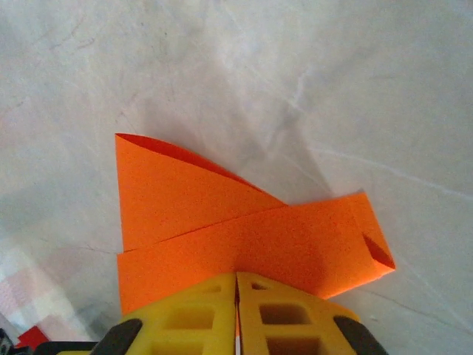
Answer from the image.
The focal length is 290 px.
Where is the paper seen at column 197, row 223 relative to my fingertips, in my own frame? Reply in plain English.
Roughly 1.2 centimetres to the left, 2.2 centimetres up and 0.4 centimetres forward.
